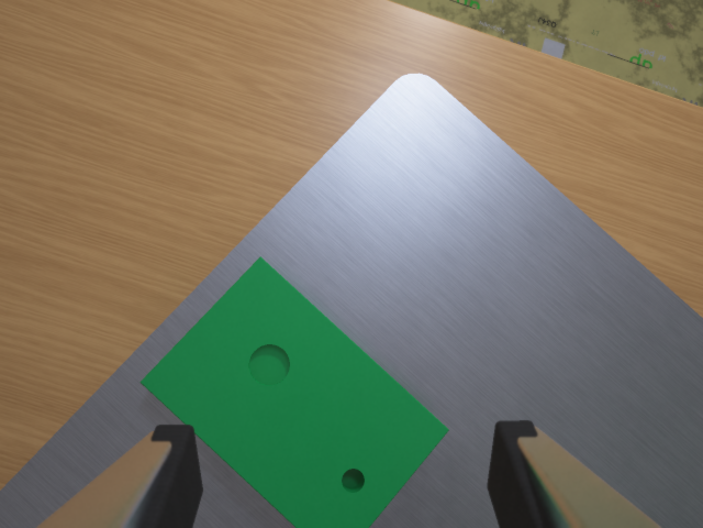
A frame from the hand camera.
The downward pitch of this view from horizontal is 80°.
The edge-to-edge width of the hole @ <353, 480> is 1 centimetre.
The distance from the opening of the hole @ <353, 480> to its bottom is 1 centimetre.
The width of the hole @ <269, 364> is 2 centimetres.
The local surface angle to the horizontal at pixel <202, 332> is 0°.
